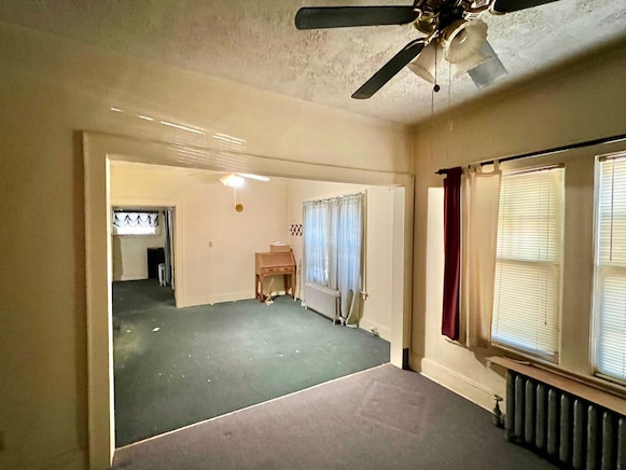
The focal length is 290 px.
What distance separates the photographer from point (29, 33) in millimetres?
1553

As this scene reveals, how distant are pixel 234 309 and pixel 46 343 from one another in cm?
382

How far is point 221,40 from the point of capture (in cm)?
165

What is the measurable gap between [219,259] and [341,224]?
2760 millimetres

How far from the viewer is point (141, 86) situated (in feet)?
6.06

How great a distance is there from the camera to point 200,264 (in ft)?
18.9

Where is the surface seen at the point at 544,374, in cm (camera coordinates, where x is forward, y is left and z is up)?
(203, -158, -96)

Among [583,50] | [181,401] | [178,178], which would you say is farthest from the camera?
[178,178]

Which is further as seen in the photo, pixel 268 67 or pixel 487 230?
pixel 487 230

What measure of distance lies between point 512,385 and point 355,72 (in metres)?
2.44

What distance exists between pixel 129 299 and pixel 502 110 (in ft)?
23.4

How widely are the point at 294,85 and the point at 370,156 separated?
103cm

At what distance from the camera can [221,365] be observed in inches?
125

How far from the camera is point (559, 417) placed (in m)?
1.87

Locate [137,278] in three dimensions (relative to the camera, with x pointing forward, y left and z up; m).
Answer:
(9.07, 5.62, -1.40)

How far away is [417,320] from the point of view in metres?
3.08

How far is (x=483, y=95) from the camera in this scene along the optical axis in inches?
94.1

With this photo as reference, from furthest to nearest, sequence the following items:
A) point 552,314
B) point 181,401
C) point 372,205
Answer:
point 372,205
point 181,401
point 552,314

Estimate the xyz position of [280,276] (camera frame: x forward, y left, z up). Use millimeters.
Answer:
(6648, 757, -960)

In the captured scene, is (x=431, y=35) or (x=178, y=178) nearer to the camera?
(x=431, y=35)

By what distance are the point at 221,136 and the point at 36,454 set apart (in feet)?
7.38

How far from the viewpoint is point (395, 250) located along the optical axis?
3239 mm
